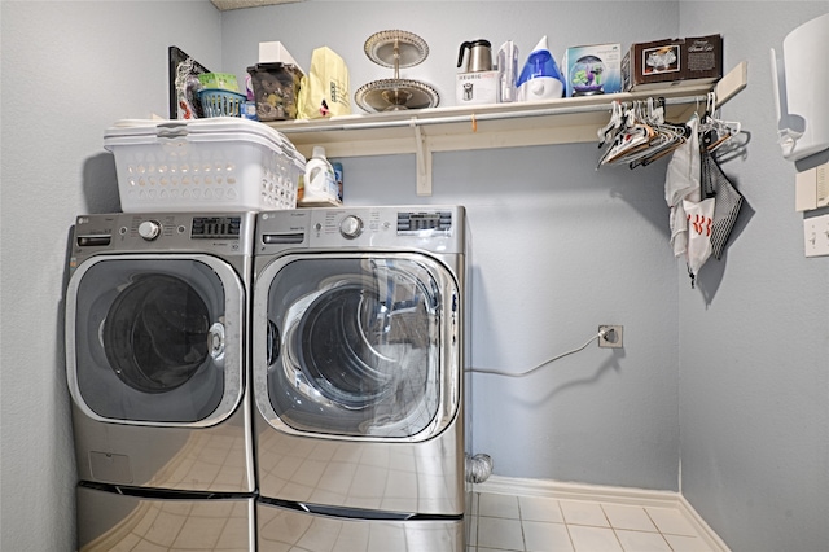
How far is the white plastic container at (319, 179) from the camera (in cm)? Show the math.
Endpoints: (319, 146), (319, 205)
Real span ≈ 27.3 cm
Span in the image = 205 − 146 = 59 px
Focal length ≈ 370 px
Depth = focal length × real span / span in the image = 370 × 27.3 / 59 = 171.2 cm
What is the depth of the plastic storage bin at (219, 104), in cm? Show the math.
Endpoints: (198, 98), (246, 98)
Real span ≈ 21.7 cm
Span in the image = 246 − 198 = 48 px
Depth = focal length × real span / span in the image = 370 × 21.7 / 48 = 167.3 cm
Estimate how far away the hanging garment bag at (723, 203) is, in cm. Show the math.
Endpoints: (704, 148), (720, 259)
Real span ≈ 38.7 cm
Span in the image = √((720 − 704)² + (259 − 148)²) = 112 px
Depth = focal length × real span / span in the image = 370 × 38.7 / 112 = 127.8 cm
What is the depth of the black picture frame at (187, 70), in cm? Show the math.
Endpoints: (175, 46), (176, 119)
Real span ≈ 33.9 cm
Span in the image = √((176 − 175)² + (119 − 46)²) = 73 px
Depth = focal length × real span / span in the image = 370 × 33.9 / 73 = 171.8 cm
